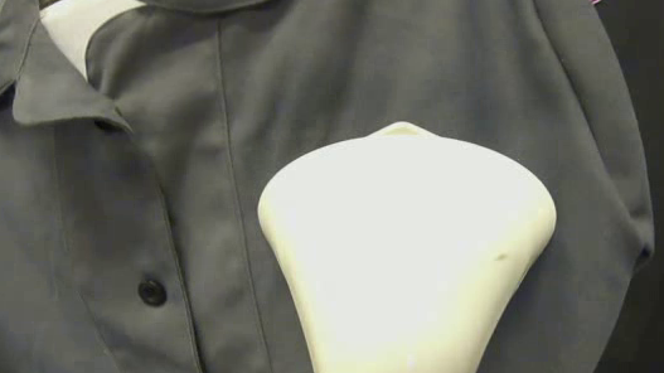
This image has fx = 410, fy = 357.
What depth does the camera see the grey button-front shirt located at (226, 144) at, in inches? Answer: The depth is 6.9 in.
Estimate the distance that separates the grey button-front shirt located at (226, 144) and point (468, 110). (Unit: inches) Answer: That's roughly 4.1 in.
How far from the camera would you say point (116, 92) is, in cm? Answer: Depth: 18.1 cm.
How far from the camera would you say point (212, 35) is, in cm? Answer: 17.6 cm or so.
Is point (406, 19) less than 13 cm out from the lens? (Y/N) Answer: N
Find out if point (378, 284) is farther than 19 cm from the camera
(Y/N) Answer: N
